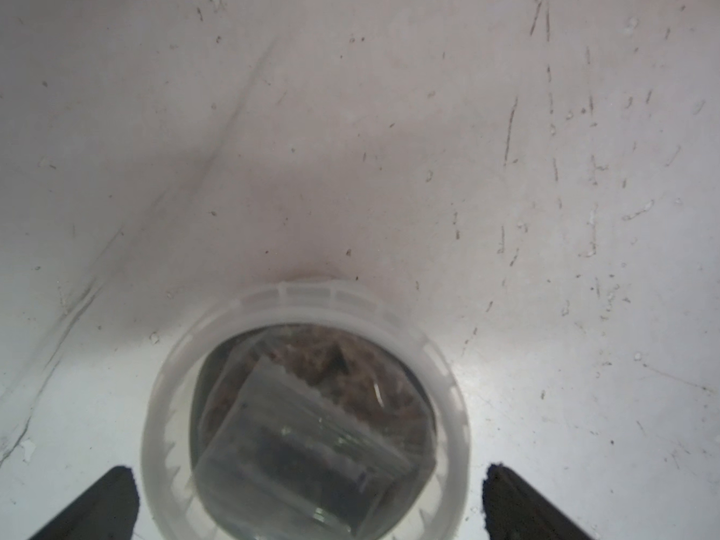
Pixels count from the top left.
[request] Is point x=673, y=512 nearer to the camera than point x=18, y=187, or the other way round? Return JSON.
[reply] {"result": "point x=18, y=187"}
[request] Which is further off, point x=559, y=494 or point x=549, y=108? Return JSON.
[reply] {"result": "point x=559, y=494"}
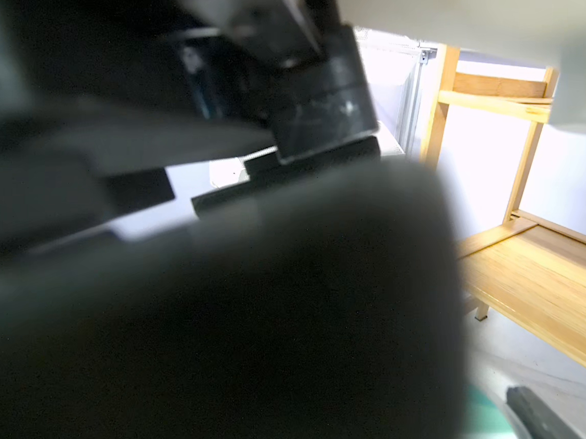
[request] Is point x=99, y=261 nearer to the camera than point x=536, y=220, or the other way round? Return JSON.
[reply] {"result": "point x=99, y=261"}
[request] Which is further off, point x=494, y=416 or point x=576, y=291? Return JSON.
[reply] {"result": "point x=576, y=291"}
